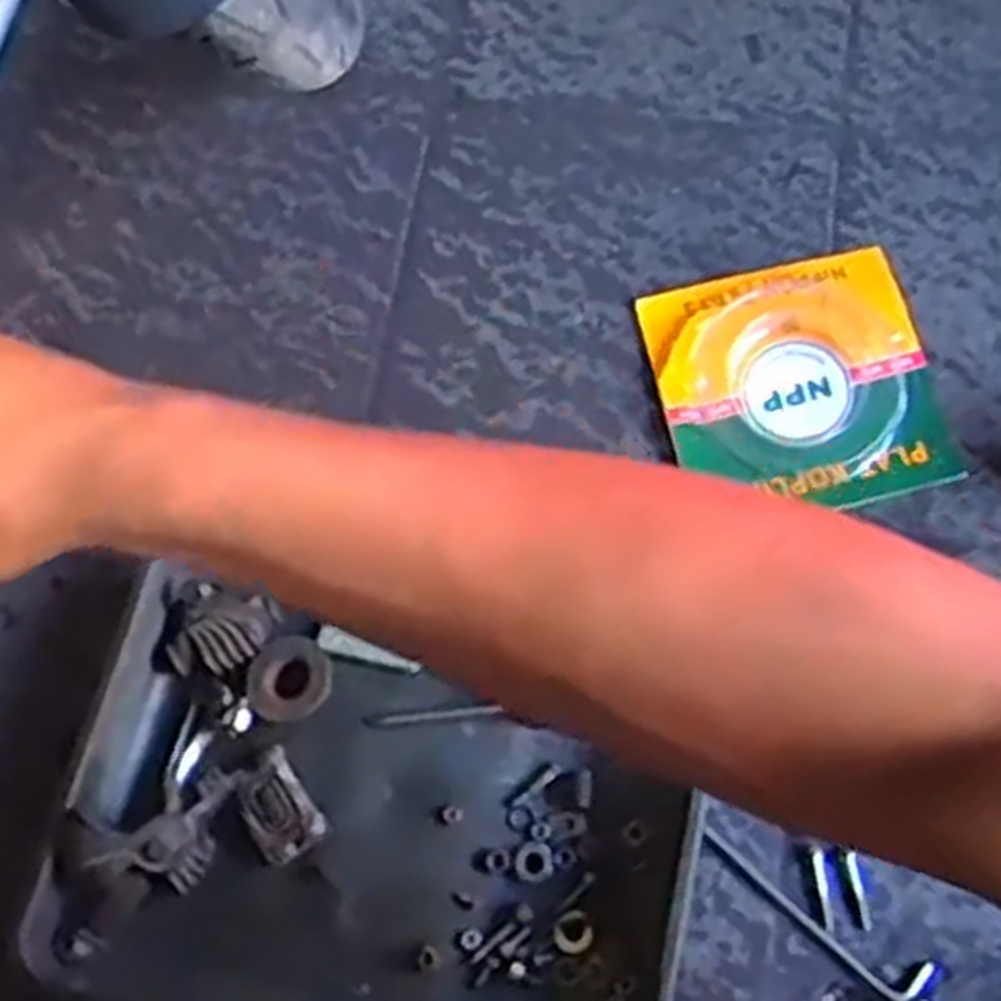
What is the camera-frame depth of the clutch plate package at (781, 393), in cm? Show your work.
Opposite edges: (666, 425), (926, 353)
Physical size across the line of sight: about 17.7 cm
Size in pixels = sqrt((926 - 666)^2 + (425 - 353)^2) = 270 px
Focal length: about 1240 px
Distance = focal length * physical size / size in pixels = 1240 * 17.7 / 270 = 81.3 cm
